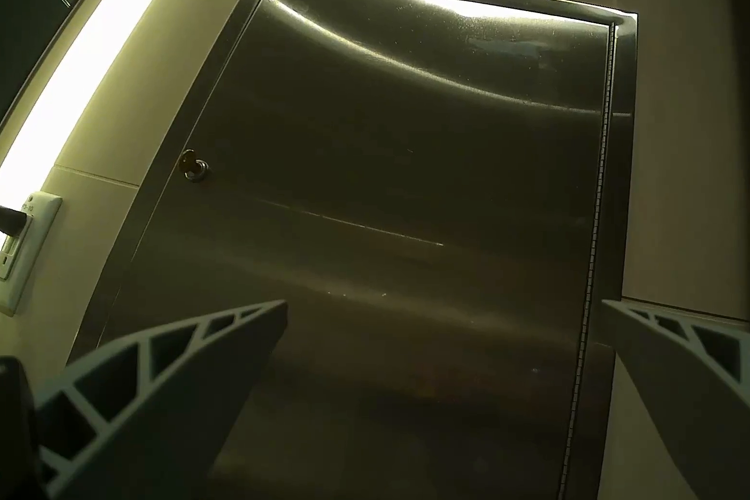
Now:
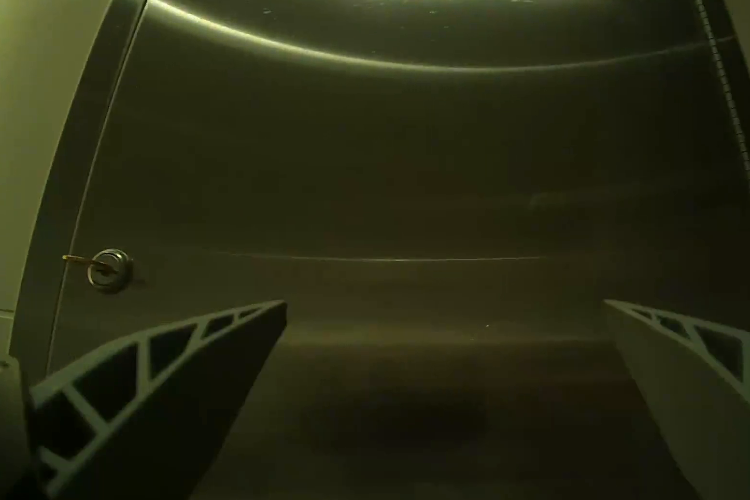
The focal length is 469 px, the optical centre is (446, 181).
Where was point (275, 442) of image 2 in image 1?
[255, 268]
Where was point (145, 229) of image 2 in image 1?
[219, 151]
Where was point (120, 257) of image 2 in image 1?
[204, 166]
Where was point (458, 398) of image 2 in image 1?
[355, 268]
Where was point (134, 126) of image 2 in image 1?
[225, 96]
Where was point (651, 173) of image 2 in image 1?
[521, 168]
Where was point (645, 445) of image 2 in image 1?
[458, 326]
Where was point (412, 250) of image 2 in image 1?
[354, 186]
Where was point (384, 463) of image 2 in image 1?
[306, 292]
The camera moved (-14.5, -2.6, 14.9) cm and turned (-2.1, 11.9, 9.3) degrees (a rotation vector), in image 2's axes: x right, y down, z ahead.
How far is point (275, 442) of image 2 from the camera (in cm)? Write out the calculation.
In image 1: (255, 268)
Lens distortion: too large to triangulate
Depth by eye ≈ 19.7 cm
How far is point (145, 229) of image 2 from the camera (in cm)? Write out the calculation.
In image 1: (219, 151)
Lens distortion: too large to triangulate
Depth by eye ≈ 22.5 cm
